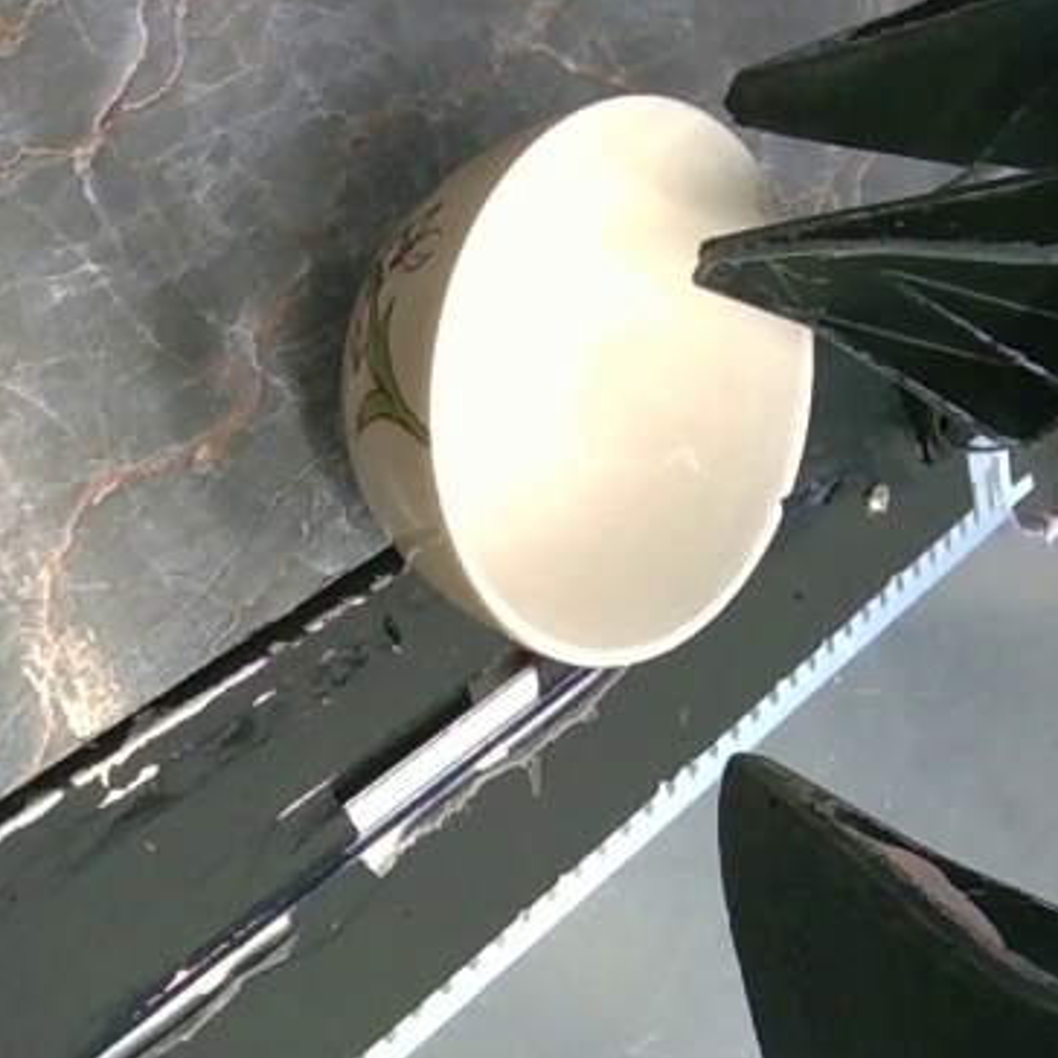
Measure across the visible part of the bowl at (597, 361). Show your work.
Actual size ~ 11.2 cm
Edges: (502, 143), (659, 651)
Size in the image = sqrt((659 - 502)**2 + (651 - 143)**2) = 532 px
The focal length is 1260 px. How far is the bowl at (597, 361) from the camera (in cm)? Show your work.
Distance from the camera = focal length * actual size / size in the image = 1260 * 11.2 / 532 = 26.5 cm
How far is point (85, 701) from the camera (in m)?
0.27
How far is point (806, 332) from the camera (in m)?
0.29
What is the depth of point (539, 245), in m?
0.27
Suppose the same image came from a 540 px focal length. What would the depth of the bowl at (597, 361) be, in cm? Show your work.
Distance from the camera = focal length * actual size / size in the image = 540 * 11.2 / 532 = 11.4 cm
